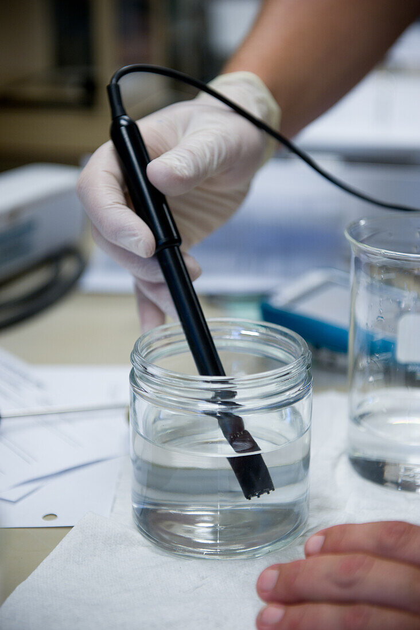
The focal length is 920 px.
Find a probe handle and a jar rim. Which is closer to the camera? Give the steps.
Probe handle: at (141, 182), depth ≈ 43.6 cm
Jar rim: at (226, 378), depth ≈ 37.5 cm
Compare the depths: 37.5 < 43.6
Answer: jar rim
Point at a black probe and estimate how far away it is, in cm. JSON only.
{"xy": [177, 265], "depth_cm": 42.6}
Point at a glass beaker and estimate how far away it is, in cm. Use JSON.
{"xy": [200, 448], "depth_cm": 39.0}
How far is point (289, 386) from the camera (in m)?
0.39
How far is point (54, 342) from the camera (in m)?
0.62
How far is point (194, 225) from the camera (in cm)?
53.3
